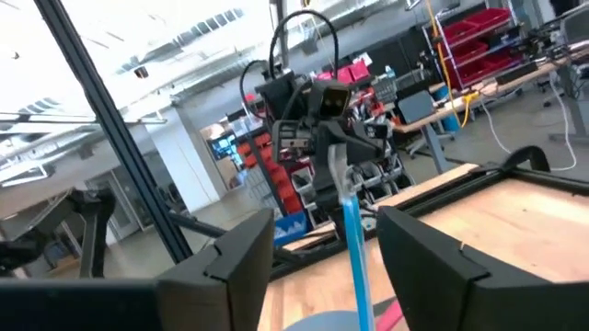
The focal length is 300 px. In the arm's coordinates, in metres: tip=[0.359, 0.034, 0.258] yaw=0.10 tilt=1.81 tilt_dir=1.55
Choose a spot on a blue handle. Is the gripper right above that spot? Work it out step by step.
Blue handle: at (354, 241)
Spot straight below the gripper: (354, 280)
Offset right in the image: about 0.006 m
Offset up in the image: about 0.003 m
Image right, in the arm's axes = (cos(yaw), sin(yaw)) = (cos(0.10), sin(0.10)) = (0.995, 0.100)
Image up, in the arm's axes = (-sin(yaw), cos(yaw)) = (-0.100, 0.995)
Move = offset right * image right + offset up * image up = 0.006 * (0.995, 0.100) + 0.003 * (-0.100, 0.995) = (0.006, 0.004) m
Target = tip + move = (0.359, 0.034) + (0.006, 0.004) = (0.365, 0.038) m
Length of the move = sqrt(0.006^2 + 0.004^2) = 0.007 m
Lined up (within 0.02 m)? 0.007 < 0.02, so yes
